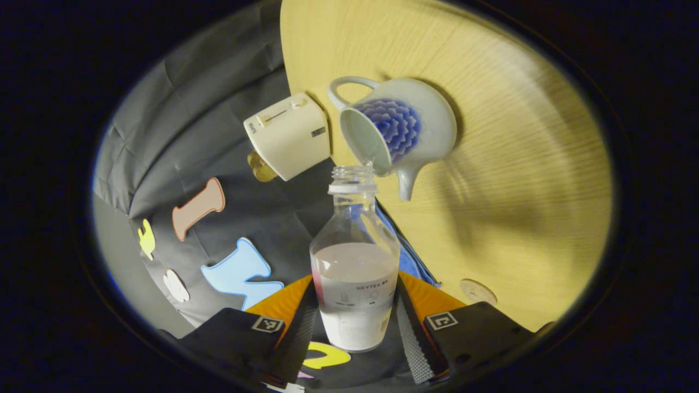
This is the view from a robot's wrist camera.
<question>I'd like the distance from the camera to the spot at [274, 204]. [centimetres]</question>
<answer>50.9</answer>
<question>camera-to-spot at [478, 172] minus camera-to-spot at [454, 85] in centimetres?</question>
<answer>4.0</answer>
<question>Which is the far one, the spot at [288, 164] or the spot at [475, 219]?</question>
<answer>spot at [288, 164]</answer>
